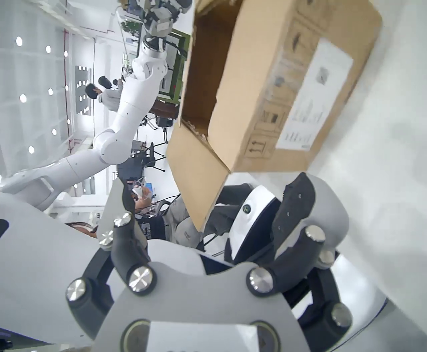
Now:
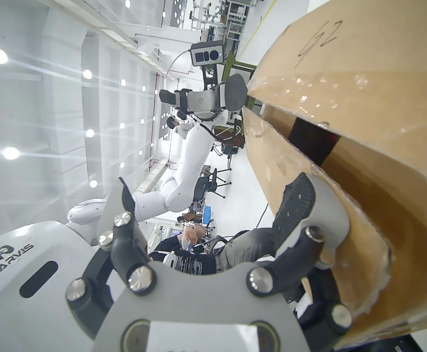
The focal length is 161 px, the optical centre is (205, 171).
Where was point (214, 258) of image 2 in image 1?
[161, 217]
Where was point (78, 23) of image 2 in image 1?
out of view
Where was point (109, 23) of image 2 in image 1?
out of view
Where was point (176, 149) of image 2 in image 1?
[102, 124]
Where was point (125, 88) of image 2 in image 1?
[23, 49]
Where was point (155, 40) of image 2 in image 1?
out of view
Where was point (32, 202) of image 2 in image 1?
out of view
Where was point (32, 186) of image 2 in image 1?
out of view
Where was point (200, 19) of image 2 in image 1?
out of view
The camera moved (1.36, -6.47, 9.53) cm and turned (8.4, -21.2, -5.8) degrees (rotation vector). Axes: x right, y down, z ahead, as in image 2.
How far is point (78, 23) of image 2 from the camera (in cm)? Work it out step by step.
In image 1: out of view, so can't triangulate
Depth ~ 327.7 cm
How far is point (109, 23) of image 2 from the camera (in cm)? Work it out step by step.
In image 1: out of view, so can't triangulate
Depth ~ 380.4 cm
